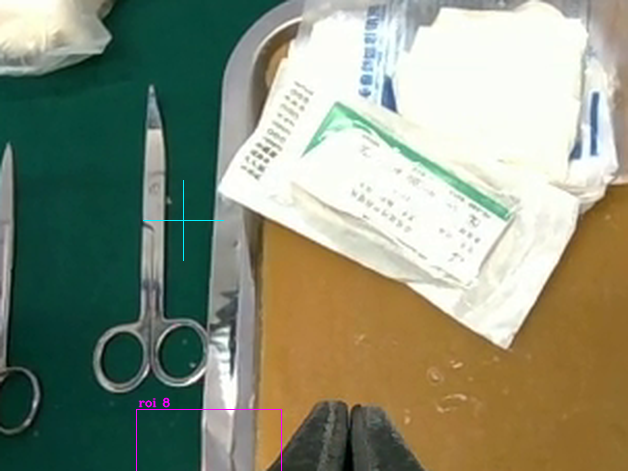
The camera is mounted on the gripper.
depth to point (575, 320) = 28.6 cm
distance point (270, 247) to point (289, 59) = 7.5 cm
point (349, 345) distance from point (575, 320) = 8.3 cm
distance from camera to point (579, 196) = 29.2 cm
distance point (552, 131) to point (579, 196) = 2.5 cm
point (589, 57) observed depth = 30.0 cm
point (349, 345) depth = 30.8 cm
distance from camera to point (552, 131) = 29.6 cm
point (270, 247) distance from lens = 33.1 cm
